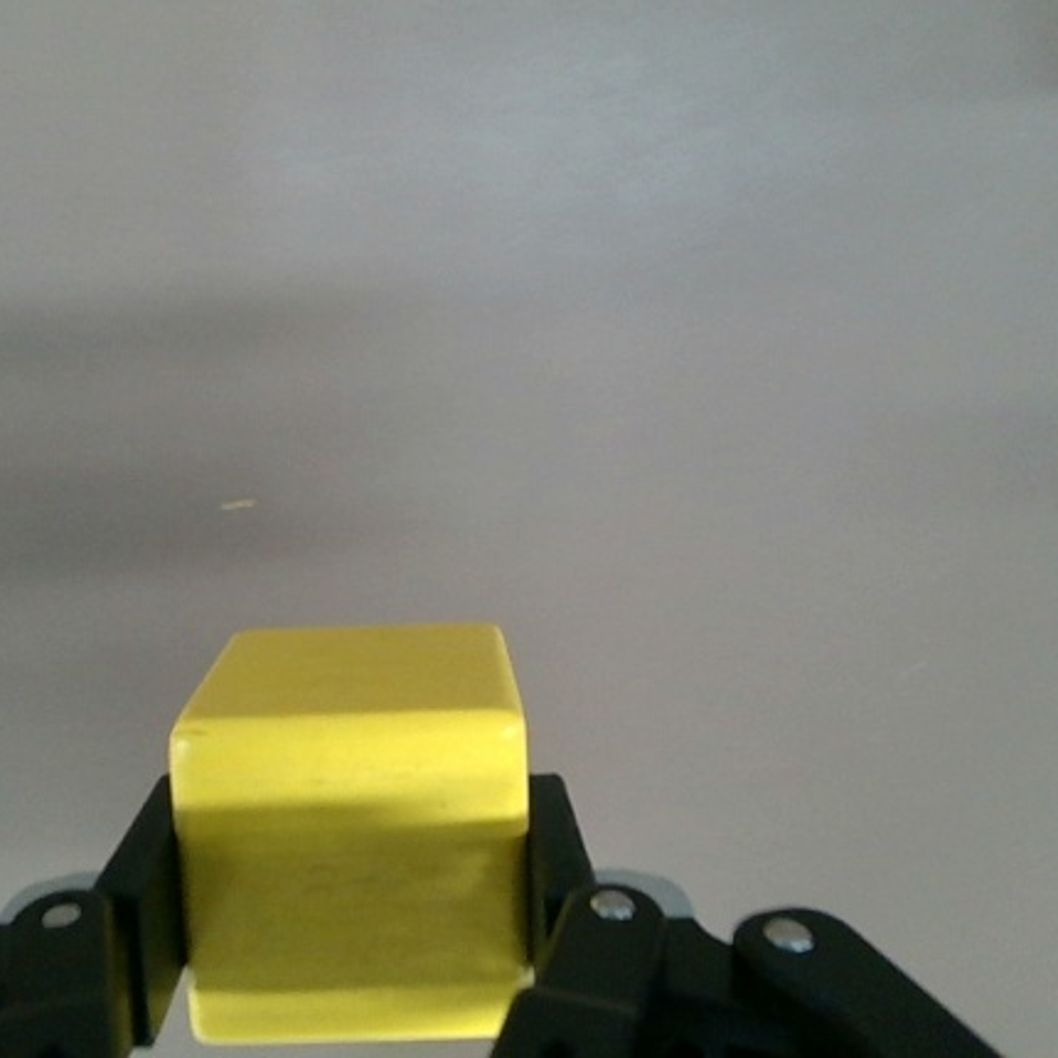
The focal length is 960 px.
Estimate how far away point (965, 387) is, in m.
0.487
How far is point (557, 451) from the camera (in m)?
0.496
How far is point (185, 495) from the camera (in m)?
0.501
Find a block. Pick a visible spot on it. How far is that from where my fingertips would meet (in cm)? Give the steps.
Where the fingertips would meet: pixel (361, 818), depth ≈ 16.4 cm
Block: pixel (350, 761), depth ≈ 13.5 cm
Forward = object depth - fingertip depth = 13.5 - 16.4 = -2.9 cm
Right of the fingertips ≈ 0.0 cm
Down from the fingertips ≈ -1.9 cm
Total distance = √(forward² + right² + down²) = √((-2.9)² + 0.0² + (-1.9)²) = 3.5 cm
